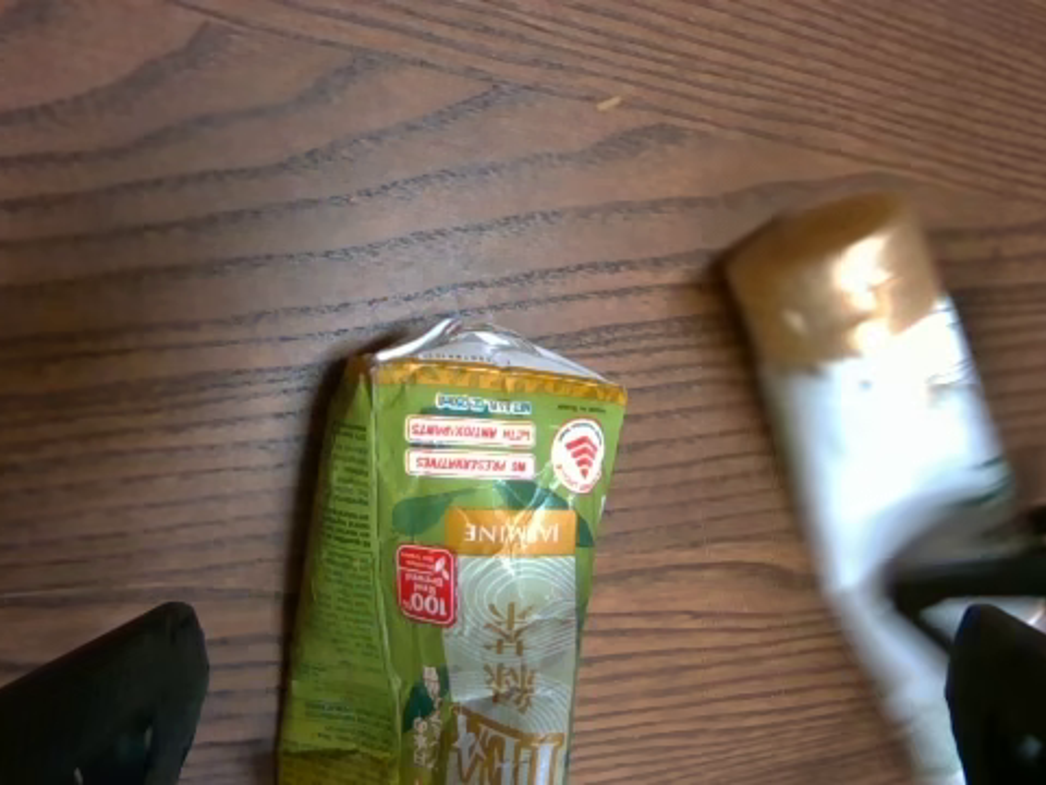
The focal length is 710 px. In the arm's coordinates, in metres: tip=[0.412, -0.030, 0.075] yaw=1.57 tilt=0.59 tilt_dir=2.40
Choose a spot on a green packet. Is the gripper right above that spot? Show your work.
Green packet: pixel (471, 435)
Where the gripper would land: (474, 571)
Error right in the picture ≈ 0.000 m
Error up in the picture ≈ 0.025 m
Picture right, in the arm's axes = (cos(yaw), sin(yaw)) = (cos(1.57), sin(1.57)) = (0.001, 1.000)
Picture up, in the arm's axes = (-sin(yaw), cos(yaw)) = (-1.000, 0.001)
Move = error right * picture right + error up * picture up = 0.000 * (0.001, 1.000) + 0.025 * (-1.000, 0.001) = (-0.025, 0.000) m
Target = tip + move = (0.412, -0.030) + (-0.025, 0.000) = (0.387, -0.030) m
Distance to move = sqrt((-0.025)^2 + 0.000^2) = 0.025 m
Lined up (within 0.02 m)? 0.025 >= 0.02, so no
